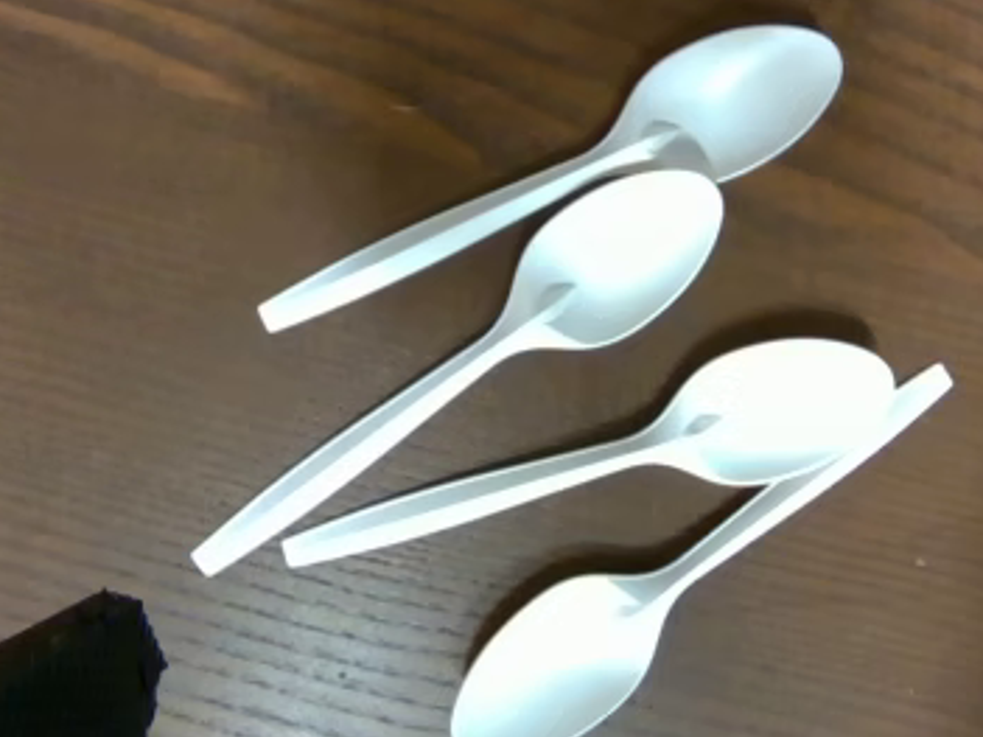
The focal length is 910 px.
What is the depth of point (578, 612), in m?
0.242
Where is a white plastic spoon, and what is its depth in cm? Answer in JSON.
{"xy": [614, 253], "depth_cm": 24.3}
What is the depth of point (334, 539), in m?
0.245
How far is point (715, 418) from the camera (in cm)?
24.8
